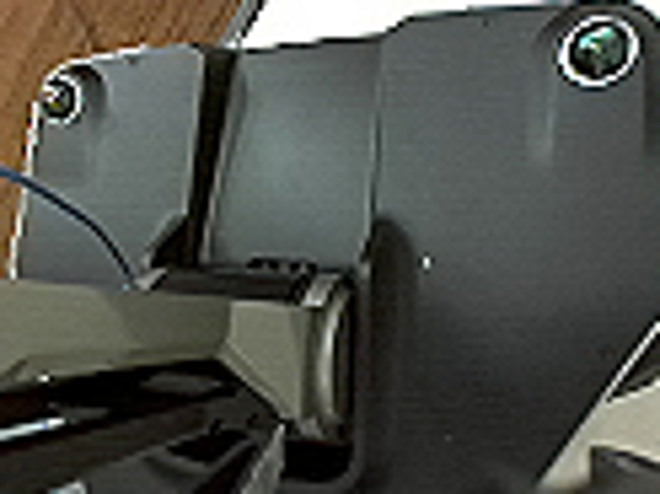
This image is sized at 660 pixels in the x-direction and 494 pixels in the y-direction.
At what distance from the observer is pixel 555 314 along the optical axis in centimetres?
36.3

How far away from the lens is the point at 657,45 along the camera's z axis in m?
0.350

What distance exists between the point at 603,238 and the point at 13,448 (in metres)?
0.374

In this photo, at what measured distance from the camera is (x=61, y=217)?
537 mm

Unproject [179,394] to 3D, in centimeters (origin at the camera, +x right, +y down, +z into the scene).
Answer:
(-8.1, 8.0, 26.8)

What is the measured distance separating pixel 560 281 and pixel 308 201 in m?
0.239

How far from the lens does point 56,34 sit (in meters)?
0.925

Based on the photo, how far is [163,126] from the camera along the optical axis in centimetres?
52.3

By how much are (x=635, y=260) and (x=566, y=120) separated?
4.78 inches

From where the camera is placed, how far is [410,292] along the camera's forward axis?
38.9cm

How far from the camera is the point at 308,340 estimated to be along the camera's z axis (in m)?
0.324

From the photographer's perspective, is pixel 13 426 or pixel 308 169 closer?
pixel 13 426

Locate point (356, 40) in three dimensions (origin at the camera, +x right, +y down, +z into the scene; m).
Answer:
(0.028, -0.212, 0.494)

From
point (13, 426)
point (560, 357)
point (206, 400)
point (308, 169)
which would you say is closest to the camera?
point (13, 426)

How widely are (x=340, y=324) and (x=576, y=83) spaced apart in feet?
0.876

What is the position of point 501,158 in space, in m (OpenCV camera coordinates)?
(0.142, -0.073, 0.393)

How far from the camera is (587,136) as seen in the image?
0.370 metres

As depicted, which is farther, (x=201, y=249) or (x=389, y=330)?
(x=201, y=249)

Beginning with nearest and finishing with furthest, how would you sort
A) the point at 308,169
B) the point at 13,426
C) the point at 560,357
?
the point at 13,426 < the point at 560,357 < the point at 308,169

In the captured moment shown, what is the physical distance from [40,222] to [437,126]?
438 millimetres

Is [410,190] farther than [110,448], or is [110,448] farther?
[410,190]

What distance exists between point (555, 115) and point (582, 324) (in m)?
0.167

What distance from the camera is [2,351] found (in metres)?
0.177
